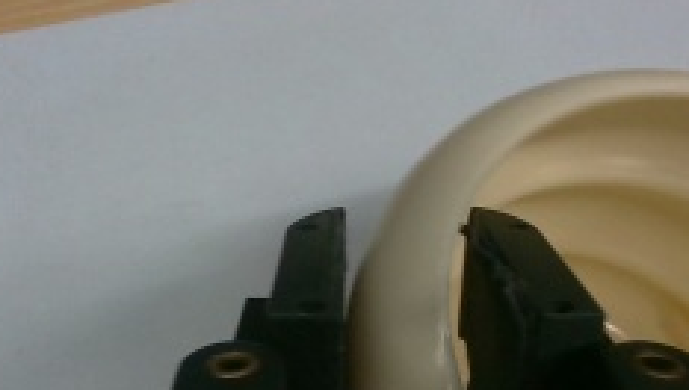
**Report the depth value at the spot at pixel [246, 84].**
23.5 cm.

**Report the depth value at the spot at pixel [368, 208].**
20.9 cm.

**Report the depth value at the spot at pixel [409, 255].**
8.9 cm.

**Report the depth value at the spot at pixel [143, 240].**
20.2 cm.

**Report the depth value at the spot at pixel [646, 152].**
11.9 cm.

